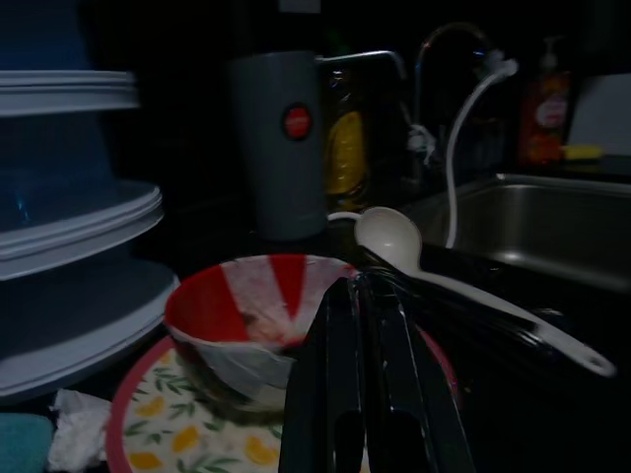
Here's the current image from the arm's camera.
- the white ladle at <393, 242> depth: 44.0 cm
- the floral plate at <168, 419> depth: 23.9 cm
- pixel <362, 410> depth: 6.5 cm
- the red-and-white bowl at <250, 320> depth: 30.9 cm
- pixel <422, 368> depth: 7.2 cm
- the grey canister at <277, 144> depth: 49.8 cm
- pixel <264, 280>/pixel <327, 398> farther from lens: pixel <264, 280>
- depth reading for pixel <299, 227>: 54.5 cm
